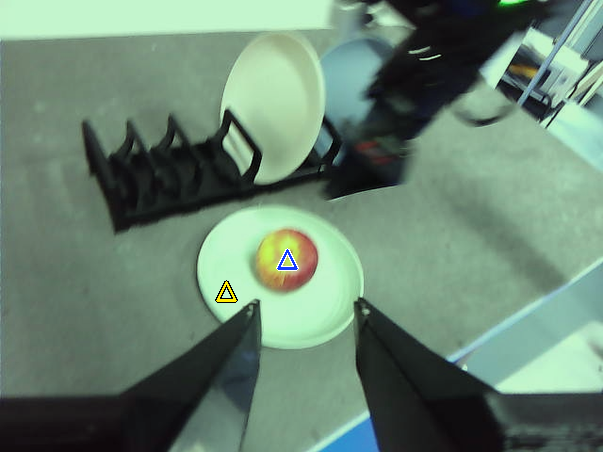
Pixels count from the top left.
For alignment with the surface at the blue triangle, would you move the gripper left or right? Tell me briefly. Should be left.
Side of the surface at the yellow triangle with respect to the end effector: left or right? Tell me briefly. Looks like left.
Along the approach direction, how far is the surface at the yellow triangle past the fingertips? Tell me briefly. 325 mm or so.
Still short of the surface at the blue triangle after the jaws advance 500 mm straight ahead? no
